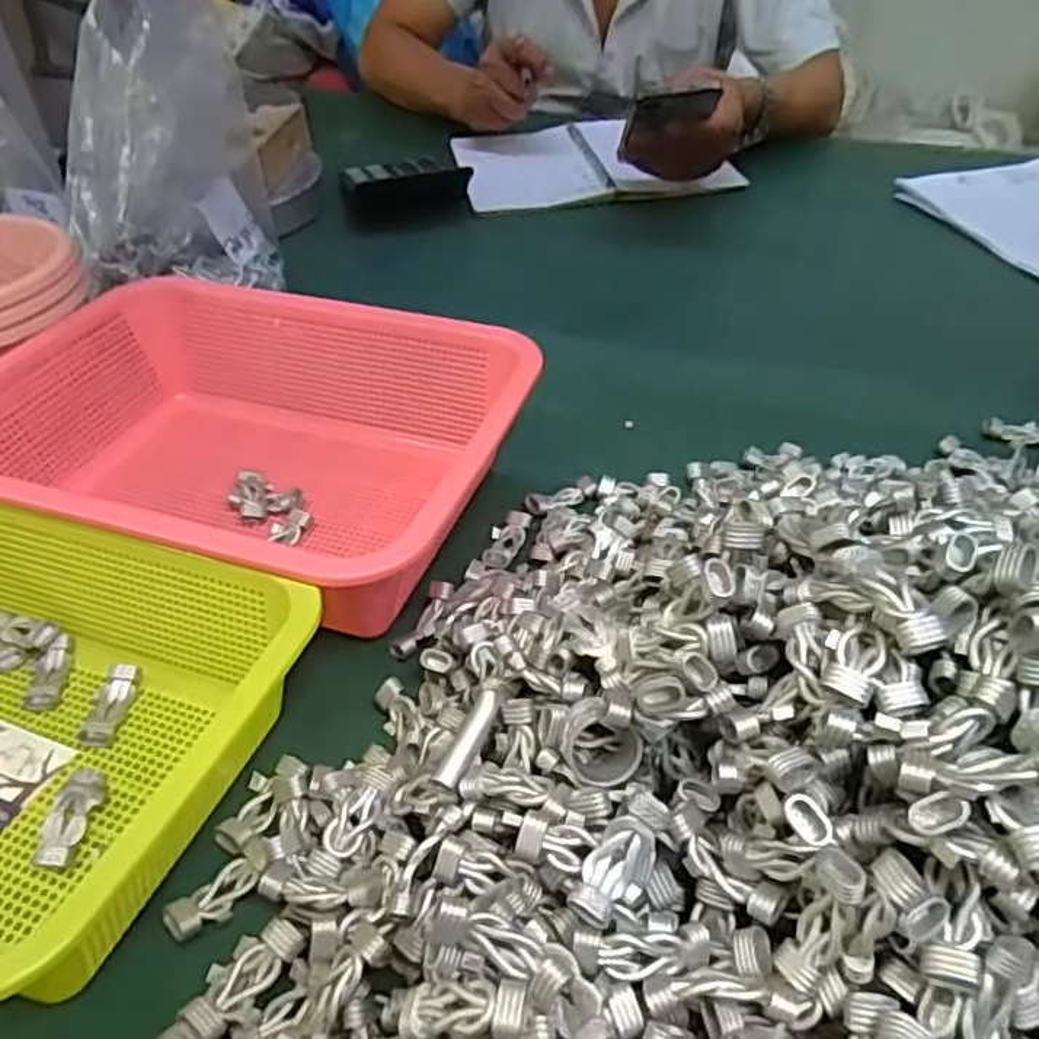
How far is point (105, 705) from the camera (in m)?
0.387
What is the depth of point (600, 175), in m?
0.904
